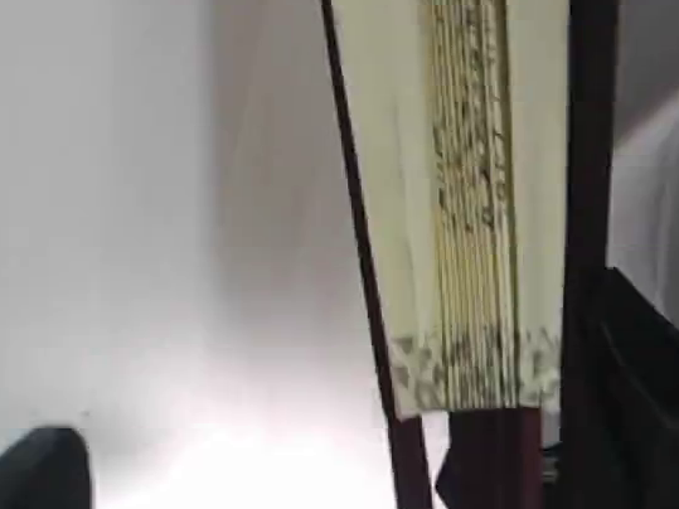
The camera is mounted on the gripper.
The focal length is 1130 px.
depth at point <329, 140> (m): 0.424
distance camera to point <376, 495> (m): 0.509
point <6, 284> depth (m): 0.227
